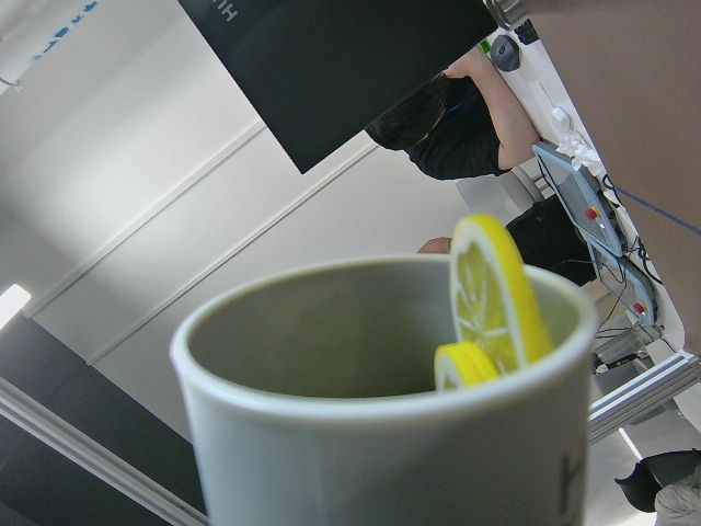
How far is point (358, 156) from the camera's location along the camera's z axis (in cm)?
262.4

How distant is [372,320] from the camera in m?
0.14

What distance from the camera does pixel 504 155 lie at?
133.1 centimetres

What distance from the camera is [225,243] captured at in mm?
2751

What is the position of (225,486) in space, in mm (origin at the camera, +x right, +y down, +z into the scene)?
(-21, 37, 84)

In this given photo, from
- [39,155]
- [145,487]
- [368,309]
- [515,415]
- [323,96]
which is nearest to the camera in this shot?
[515,415]

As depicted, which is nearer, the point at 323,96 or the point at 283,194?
the point at 323,96

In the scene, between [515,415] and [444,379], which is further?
[444,379]

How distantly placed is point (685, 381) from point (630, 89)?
614 mm

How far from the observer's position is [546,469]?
0.08 meters

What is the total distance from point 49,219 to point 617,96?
2760 millimetres

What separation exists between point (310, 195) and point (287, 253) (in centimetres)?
35.9

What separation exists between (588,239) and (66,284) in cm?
260.1

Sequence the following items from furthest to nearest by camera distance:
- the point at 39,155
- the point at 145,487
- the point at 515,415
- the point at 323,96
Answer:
the point at 39,155 → the point at 145,487 → the point at 323,96 → the point at 515,415

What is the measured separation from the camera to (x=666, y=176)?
578 millimetres

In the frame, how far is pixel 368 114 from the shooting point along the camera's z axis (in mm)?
672

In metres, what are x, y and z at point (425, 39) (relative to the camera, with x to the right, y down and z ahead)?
(0.095, -0.285, 0.653)

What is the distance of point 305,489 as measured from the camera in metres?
0.08

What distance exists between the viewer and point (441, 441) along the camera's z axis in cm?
7.4

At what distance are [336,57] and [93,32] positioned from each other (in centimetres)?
212.6

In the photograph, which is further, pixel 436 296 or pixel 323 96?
pixel 323 96

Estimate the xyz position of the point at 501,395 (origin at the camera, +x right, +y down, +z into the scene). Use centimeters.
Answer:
(2.2, 2.0, 7.6)

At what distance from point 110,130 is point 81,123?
13.2cm
